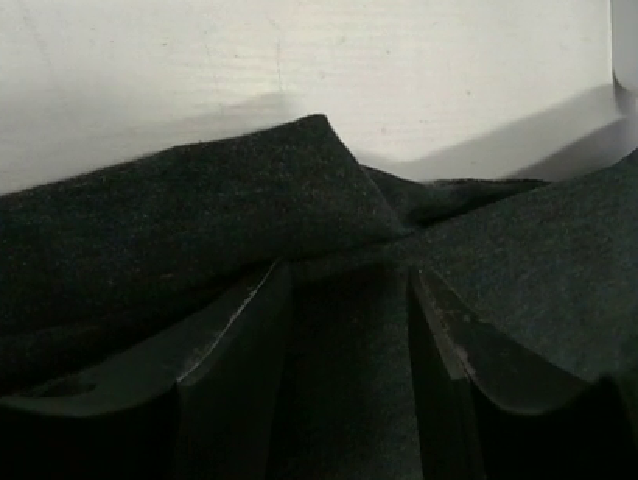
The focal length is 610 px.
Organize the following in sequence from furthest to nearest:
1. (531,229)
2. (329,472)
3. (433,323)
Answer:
1. (531,229)
2. (329,472)
3. (433,323)

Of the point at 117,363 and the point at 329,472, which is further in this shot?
the point at 329,472

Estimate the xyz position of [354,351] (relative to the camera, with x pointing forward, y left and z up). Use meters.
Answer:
(0.158, -0.009, -0.029)

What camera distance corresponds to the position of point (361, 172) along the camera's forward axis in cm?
15.7

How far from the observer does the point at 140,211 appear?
126 mm

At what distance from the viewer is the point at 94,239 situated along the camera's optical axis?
121mm

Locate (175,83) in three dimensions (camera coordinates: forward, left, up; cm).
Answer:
(14.1, 3.3, 3.6)

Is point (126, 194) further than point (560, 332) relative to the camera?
No

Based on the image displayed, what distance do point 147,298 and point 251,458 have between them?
3.9 centimetres

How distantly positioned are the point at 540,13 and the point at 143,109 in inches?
7.39

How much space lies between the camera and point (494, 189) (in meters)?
0.199

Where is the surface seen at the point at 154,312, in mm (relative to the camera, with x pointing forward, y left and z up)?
(130, 34, -15)

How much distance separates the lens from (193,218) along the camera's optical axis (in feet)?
0.431

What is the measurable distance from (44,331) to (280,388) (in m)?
0.055

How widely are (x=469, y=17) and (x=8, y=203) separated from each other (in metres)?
0.167

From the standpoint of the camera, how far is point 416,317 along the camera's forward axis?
0.133 meters

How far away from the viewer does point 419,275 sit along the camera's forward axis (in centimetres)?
13.6

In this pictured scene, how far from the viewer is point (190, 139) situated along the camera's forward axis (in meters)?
0.144

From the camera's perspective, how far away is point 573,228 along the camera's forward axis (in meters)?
0.204

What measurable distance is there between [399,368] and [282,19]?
9.8 centimetres

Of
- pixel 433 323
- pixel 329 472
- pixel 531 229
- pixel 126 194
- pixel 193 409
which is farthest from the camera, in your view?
pixel 531 229

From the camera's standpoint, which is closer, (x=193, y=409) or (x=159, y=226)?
(x=193, y=409)

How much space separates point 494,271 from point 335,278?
0.056 metres
